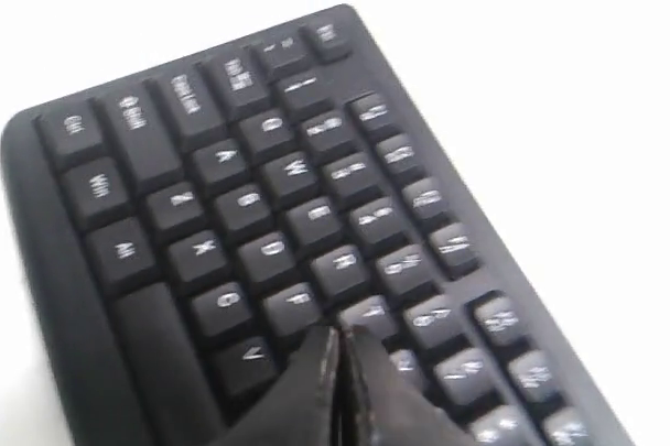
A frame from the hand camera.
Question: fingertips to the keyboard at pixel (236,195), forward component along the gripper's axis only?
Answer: 3 inches

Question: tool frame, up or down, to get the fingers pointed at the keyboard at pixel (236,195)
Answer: up

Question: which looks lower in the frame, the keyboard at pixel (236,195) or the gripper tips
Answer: the gripper tips

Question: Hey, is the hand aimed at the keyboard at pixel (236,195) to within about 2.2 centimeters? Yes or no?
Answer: no

